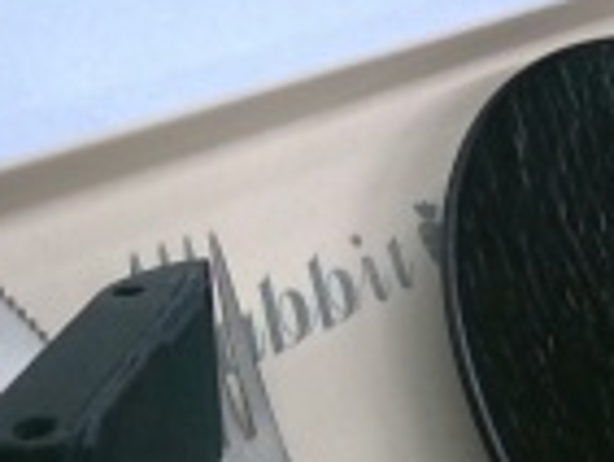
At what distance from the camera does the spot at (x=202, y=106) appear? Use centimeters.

22.6 centimeters

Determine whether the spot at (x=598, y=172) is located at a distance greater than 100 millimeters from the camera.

yes

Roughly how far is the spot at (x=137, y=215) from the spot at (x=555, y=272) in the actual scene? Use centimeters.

9.6 centimeters

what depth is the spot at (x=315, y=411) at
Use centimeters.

19.9 centimeters

